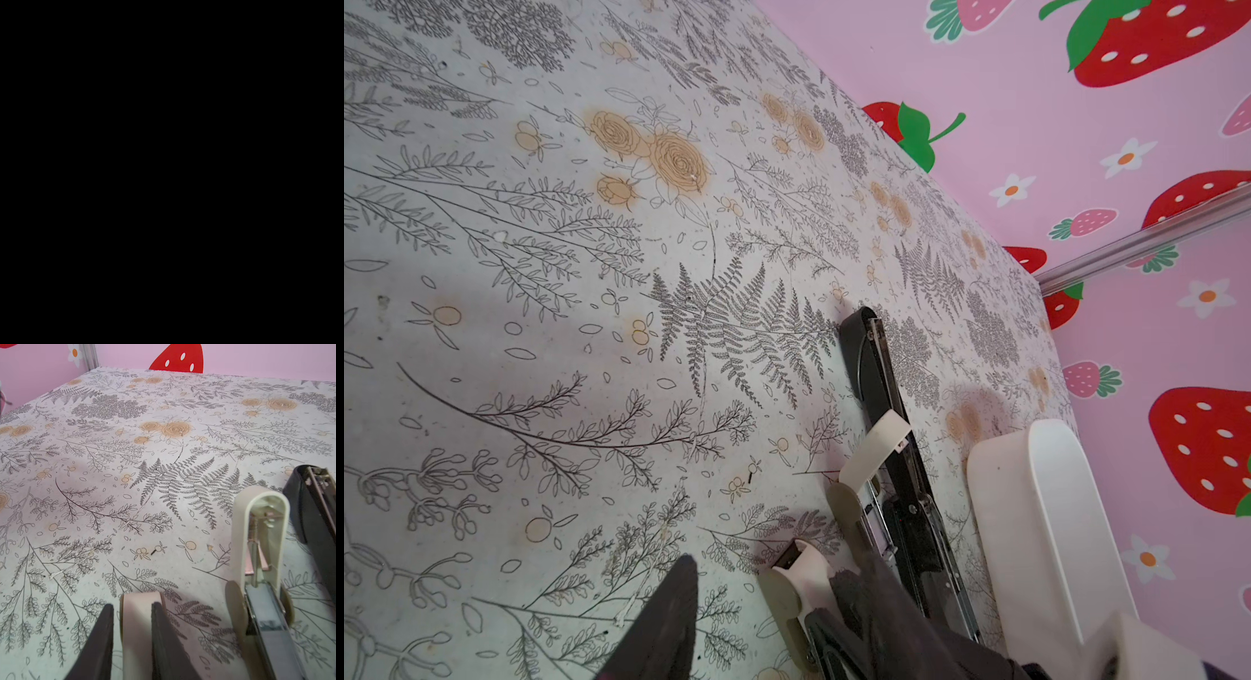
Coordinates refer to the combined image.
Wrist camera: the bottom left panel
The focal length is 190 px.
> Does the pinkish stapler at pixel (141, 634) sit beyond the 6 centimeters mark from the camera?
yes
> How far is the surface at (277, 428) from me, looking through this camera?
The distance from the camera to the surface at (277, 428) is 28.8 centimeters.
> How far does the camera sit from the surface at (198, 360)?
Measured from the camera, the surface at (198, 360) is 46.4 centimeters away.
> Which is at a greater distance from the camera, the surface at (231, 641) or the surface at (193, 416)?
Comparing the surface at (193, 416) and the surface at (231, 641), the more distant object is the surface at (193, 416).
